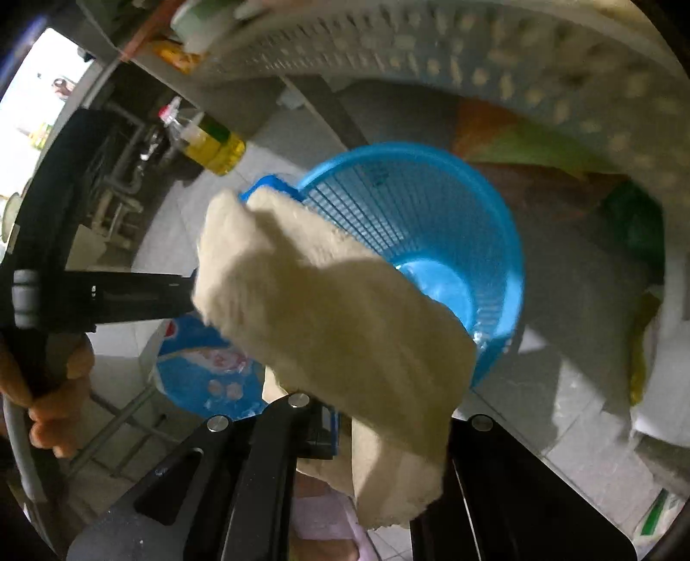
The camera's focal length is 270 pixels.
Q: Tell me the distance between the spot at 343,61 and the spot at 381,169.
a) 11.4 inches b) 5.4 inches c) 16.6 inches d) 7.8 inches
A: b)
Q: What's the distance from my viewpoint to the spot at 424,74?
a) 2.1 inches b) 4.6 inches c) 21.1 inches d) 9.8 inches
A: b)
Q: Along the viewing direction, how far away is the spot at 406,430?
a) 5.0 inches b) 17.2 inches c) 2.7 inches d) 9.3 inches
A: c)
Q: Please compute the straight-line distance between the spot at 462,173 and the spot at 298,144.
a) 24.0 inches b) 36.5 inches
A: a)
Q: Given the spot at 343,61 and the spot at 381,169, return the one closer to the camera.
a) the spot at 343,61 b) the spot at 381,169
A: a)
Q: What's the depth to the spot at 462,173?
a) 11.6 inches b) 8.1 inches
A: b)
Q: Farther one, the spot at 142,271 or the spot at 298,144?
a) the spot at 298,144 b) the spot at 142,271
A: b)
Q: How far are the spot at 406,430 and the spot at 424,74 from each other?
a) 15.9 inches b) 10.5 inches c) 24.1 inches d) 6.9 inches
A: d)
